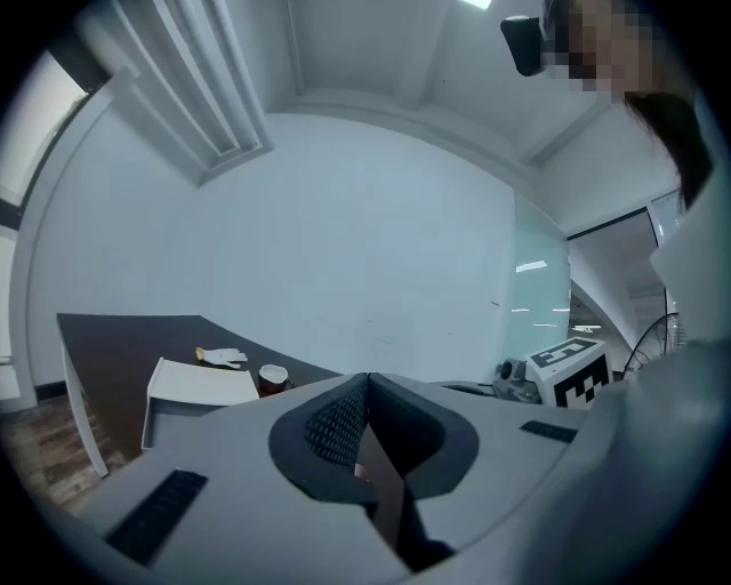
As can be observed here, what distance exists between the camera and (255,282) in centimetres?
92.2

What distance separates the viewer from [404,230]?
3.449 ft

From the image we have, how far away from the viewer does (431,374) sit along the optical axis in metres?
0.971

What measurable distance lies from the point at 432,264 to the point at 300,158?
1.220 m

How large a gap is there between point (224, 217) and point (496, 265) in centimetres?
198.6

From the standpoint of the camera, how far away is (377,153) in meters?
1.113

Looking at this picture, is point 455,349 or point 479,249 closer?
point 455,349

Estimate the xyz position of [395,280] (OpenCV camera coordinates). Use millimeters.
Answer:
(168, -62, 1006)

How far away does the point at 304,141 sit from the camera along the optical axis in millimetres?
1077

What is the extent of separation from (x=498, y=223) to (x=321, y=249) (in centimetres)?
138.5

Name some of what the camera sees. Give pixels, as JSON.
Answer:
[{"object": "box", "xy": [193, 387]}]

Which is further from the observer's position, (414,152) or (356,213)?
(414,152)

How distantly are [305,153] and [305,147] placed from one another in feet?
0.233

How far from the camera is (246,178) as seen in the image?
3.275 feet

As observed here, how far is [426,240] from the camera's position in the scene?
3.477 feet

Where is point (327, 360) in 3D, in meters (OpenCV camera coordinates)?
(-0.224, 0.390, 0.916)

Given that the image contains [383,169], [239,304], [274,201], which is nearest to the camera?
[239,304]

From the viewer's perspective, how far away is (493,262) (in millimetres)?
1107
